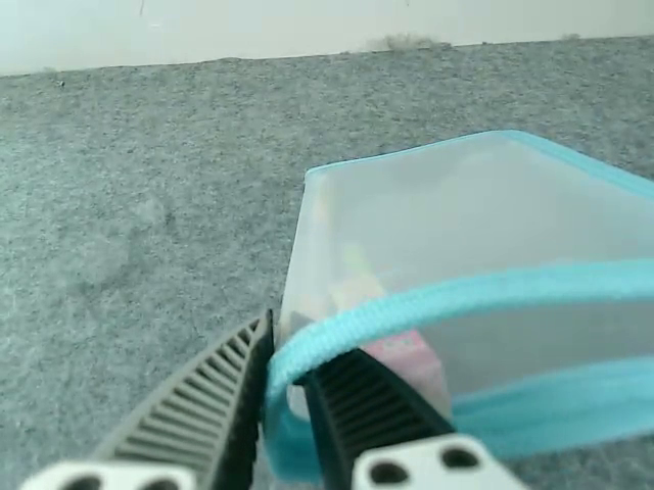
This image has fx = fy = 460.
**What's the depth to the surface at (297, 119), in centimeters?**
31.0 centimeters.

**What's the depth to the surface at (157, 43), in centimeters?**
38.1 centimeters.

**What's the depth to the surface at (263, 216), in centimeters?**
25.9 centimeters.

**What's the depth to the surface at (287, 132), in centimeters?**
30.2 centimeters.

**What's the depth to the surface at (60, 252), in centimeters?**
25.5 centimeters.

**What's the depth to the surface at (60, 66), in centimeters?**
38.6 centimeters.

